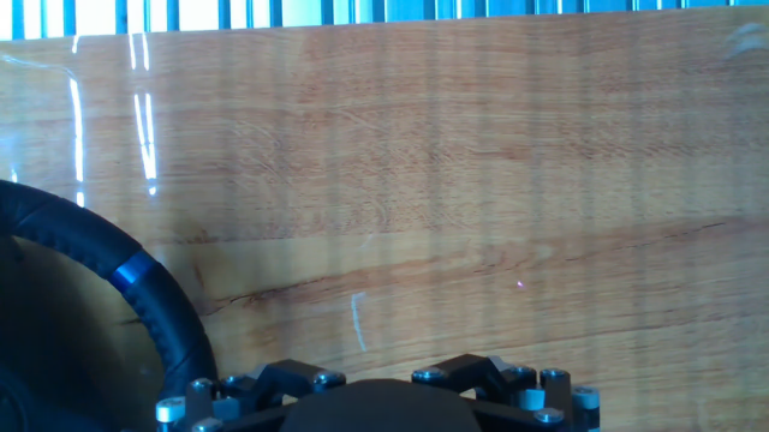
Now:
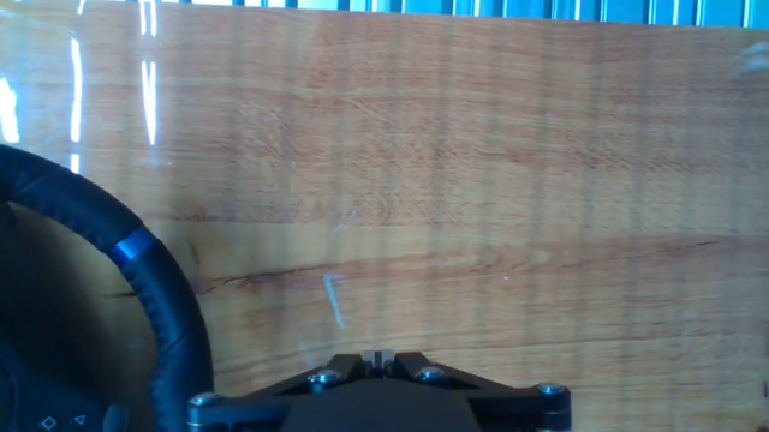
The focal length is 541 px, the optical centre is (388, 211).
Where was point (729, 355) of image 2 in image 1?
[748, 338]
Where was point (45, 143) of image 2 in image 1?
[46, 178]
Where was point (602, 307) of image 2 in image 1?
[612, 299]
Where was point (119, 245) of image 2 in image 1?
[119, 270]
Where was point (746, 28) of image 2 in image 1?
[733, 6]
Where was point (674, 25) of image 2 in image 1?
[659, 10]
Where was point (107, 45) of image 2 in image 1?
[100, 78]
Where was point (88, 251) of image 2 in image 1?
[94, 280]
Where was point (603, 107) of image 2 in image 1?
[594, 97]
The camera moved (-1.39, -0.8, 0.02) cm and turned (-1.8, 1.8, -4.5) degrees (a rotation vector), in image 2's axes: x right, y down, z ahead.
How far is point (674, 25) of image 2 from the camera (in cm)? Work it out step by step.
Same point in image 1: (659, 10)
Lens distortion: small
With the camera's turn undone = (659, 10) rotated by (1.8, -1.8, 4.5) degrees = (656, 15)
Parallax in x = 656 − 674 = -18 px
Pixels from centre = 656 − 388 = 268 px
Depth = (focal length × move right − pixels from centre × move ahead) / parallax = (541 × (-1.39) − 268 × 0.02) / (-18) = (-751.99 − 5.36) / (-18) = -757.35 / (-18) = 42.1 cm
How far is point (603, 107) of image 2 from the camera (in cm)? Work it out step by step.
Same point in image 1: (594, 97)
Lens distortion: small
With the camera's turn undone = (594, 97) rotated by (1.8, -1.8, 4.5) degrees = (585, 96)
Parallax in x = 585 − 603 = -18 px
Pixels from centre = 585 − 388 = 197 px
Depth = (focal length × move right − pixels from centre × move ahead) / parallax = (541 × (-1.39) − 197 × 0.02) / (-18) = (-751.99 − 3.94) / (-18) = -755.93 / (-18) = 42.0 cm
